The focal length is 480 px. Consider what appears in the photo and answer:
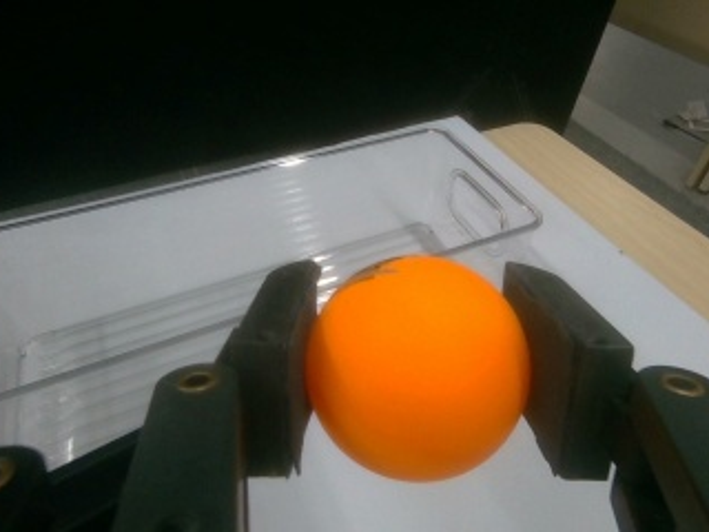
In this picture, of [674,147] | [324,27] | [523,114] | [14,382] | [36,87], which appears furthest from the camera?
[674,147]

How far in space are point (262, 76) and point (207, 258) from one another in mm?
934

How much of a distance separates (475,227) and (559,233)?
8.4cm

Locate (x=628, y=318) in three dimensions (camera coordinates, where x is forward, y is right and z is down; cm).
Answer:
(27.7, 16.0, 3.1)

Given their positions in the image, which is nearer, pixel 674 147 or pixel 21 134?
pixel 21 134

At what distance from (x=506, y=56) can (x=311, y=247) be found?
4.074 feet

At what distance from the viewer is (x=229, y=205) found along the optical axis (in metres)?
0.259

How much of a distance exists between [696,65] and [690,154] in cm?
78.8

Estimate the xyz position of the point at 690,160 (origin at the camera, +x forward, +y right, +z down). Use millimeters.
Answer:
(1669, 1190, -373)

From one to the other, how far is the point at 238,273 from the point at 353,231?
77 mm

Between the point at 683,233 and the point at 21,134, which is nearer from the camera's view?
the point at 683,233

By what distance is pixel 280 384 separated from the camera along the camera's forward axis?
0.062 metres

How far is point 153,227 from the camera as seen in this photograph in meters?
0.249

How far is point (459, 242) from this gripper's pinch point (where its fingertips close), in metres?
0.216

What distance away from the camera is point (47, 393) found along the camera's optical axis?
165mm

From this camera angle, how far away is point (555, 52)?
1.221 meters

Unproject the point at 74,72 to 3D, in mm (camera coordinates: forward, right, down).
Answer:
(941, -544, -377)

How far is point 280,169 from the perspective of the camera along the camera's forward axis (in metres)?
0.259

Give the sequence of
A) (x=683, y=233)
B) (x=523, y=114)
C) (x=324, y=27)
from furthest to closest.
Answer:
1. (x=523, y=114)
2. (x=324, y=27)
3. (x=683, y=233)

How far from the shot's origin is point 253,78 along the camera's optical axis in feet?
3.588

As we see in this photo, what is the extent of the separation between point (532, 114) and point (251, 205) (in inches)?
51.61

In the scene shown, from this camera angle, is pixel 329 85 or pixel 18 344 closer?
pixel 18 344

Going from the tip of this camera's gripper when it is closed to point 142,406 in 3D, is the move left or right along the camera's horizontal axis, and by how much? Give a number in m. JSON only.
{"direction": "left", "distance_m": 0.113}

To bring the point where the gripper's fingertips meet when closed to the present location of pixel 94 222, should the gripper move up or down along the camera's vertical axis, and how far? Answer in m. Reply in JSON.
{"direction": "up", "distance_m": 0.027}

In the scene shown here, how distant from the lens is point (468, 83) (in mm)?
1376

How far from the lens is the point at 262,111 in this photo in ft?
3.819

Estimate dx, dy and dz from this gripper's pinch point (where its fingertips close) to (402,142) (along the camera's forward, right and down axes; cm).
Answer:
(16.7, 1.7, -7.8)
